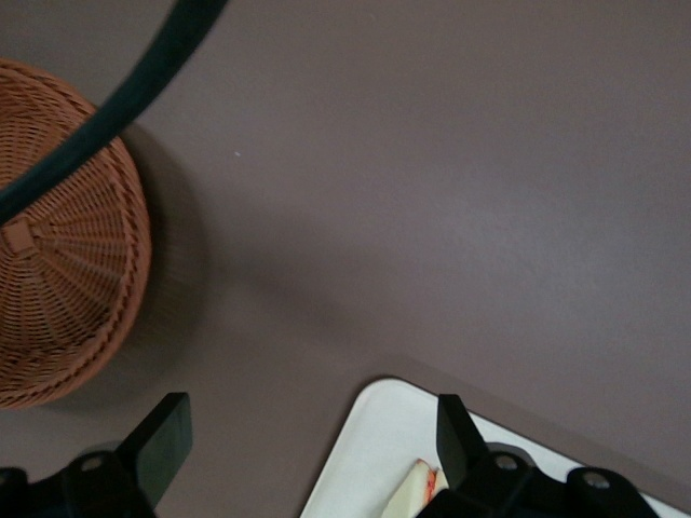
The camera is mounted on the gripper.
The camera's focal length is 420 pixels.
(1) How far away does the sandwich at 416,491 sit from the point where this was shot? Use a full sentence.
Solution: The sandwich at 416,491 is at a depth of 37.8 cm.
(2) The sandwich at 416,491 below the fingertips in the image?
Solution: Yes.
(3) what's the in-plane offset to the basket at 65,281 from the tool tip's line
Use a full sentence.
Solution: Depth aside, aligning with the basket at 65,281 needs a move of 24.7 cm to the left and 0.0 cm up.
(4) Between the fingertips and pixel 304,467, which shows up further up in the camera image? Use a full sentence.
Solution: The fingertips are further up in the camera image.
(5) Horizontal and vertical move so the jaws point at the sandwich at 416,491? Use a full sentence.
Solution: The in-plane displacement between the gripper axis and the sandwich at 416,491 amounts to 7.5 cm to the right and 18.7 cm down.
